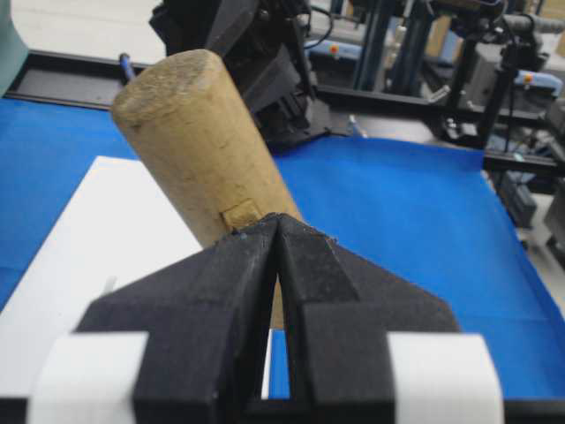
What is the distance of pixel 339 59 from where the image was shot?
2563 millimetres

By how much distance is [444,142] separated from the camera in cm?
87.3

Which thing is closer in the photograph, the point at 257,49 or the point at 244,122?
the point at 244,122

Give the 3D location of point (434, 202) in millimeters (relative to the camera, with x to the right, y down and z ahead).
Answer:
(205, -8, 717)

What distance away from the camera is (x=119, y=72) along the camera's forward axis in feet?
3.006

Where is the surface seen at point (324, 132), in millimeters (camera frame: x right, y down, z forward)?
(73, -111, 806)

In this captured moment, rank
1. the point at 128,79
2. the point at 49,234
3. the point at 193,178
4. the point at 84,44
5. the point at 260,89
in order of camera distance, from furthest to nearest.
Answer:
1. the point at 84,44
2. the point at 128,79
3. the point at 49,234
4. the point at 260,89
5. the point at 193,178

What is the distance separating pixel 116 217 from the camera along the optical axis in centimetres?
59.3

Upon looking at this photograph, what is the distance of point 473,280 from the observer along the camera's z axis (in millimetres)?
107

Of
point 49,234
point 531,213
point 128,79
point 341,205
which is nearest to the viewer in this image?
point 49,234

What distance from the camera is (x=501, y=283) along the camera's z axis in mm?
104

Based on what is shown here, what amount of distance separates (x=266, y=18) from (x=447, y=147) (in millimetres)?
535

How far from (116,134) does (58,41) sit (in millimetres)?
2489

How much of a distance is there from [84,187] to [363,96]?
0.496 m

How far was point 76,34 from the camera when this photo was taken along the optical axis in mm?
3043

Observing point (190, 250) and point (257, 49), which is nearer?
point (257, 49)

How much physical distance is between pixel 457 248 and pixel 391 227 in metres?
0.538

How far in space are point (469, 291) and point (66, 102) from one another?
2.554 feet

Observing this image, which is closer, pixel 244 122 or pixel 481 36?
pixel 244 122

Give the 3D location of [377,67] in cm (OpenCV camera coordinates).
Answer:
(36.8, -50.3, 199.4)

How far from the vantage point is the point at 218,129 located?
0.190 meters

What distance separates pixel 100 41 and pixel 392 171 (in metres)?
2.616

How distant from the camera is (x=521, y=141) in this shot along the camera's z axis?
90.6cm
